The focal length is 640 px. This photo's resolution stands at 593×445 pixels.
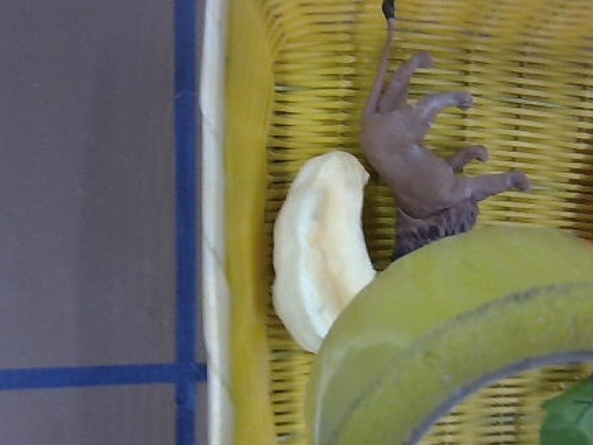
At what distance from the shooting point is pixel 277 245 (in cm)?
28.1

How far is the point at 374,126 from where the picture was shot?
0.974 ft

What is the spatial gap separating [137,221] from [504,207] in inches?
7.32

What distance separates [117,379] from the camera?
303 millimetres

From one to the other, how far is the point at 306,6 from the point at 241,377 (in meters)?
0.17

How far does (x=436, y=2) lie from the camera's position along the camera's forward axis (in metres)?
0.30

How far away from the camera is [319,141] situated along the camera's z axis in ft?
1.01

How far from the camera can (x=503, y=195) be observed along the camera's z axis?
1.089ft

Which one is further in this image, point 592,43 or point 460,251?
point 592,43

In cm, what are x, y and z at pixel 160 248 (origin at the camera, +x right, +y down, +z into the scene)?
(-6.5, 1.2, 30.3)

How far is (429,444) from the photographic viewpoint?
339 millimetres

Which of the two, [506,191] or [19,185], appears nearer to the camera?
[19,185]

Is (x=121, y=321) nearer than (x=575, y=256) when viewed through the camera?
No

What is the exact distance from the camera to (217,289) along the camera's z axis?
0.24 metres

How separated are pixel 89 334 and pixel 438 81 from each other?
210 millimetres

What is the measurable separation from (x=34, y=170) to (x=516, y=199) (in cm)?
23.7

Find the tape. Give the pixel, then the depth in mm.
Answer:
(462, 344), 117 mm

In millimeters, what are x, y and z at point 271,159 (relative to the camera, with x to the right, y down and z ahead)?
(-12, -29, 301)
